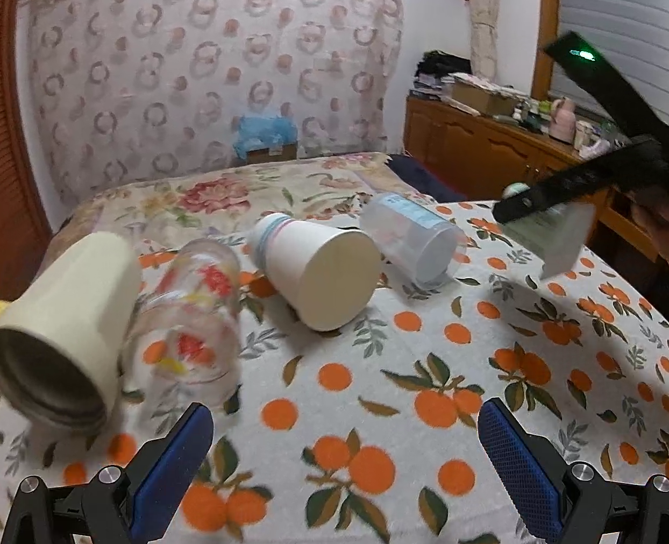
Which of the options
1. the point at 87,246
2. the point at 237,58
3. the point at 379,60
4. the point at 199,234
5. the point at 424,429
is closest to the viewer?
the point at 424,429

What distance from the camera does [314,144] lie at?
2052 mm

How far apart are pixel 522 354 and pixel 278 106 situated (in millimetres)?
2041

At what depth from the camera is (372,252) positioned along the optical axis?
0.727 feet

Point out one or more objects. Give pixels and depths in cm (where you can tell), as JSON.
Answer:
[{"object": "clear plastic cup", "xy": [411, 246]}, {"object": "cream mug", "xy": [67, 321], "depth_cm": 12.7}, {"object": "white paper cup", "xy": [317, 272], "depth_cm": 19.6}, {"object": "orange-print cloth", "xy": [401, 428], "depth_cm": 16.6}, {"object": "printed glass", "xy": [197, 310]}]

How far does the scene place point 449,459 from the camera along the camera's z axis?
0.489 feet

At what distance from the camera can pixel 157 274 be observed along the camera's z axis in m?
0.280

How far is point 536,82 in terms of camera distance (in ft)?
4.780

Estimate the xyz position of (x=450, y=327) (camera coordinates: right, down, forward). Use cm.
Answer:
(8.6, 4.0, 23.1)

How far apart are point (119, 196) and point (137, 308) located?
114.5cm

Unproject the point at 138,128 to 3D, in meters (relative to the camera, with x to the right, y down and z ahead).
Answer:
(-1.162, -0.886, 1.591)

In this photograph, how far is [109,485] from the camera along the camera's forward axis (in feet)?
0.174

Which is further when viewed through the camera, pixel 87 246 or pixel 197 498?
pixel 87 246

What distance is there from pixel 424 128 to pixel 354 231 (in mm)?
2123

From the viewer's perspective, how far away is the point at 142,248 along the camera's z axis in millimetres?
763

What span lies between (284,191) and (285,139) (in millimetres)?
898

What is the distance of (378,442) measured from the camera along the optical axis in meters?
0.160

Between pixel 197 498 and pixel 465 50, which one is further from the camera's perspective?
pixel 465 50
